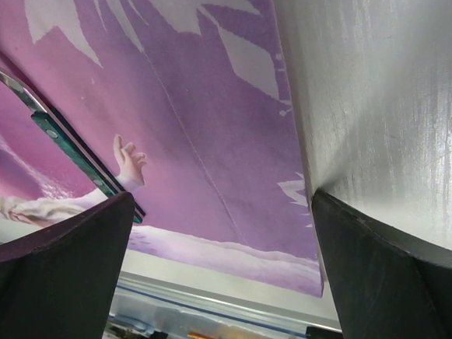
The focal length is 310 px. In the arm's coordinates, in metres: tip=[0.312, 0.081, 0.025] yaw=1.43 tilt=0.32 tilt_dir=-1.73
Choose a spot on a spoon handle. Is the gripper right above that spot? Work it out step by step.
Spoon handle: pixel (59, 133)
Where the gripper would land: (228, 181)
Gap right in the picture ≈ -0.095 m
Gap up in the picture ≈ 0.009 m
Picture right, in the arm's axes = (cos(yaw), sin(yaw)) = (cos(1.43), sin(1.43)) = (0.140, 0.990)
Picture up, in the arm's axes = (-sin(yaw), cos(yaw)) = (-0.990, 0.140)
Move = gap right * picture right + gap up * picture up = -0.095 * (0.140, 0.990) + 0.009 * (-0.990, 0.140) = (-0.022, -0.093) m
Goal = tip + move = (0.312, 0.081) + (-0.022, -0.093) = (0.290, -0.012) m
Distance to move = sqrt((-0.022)^2 + (-0.093)^2) = 0.096 m
Lined up (within 0.02 m)? 0.096 >= 0.02, so no
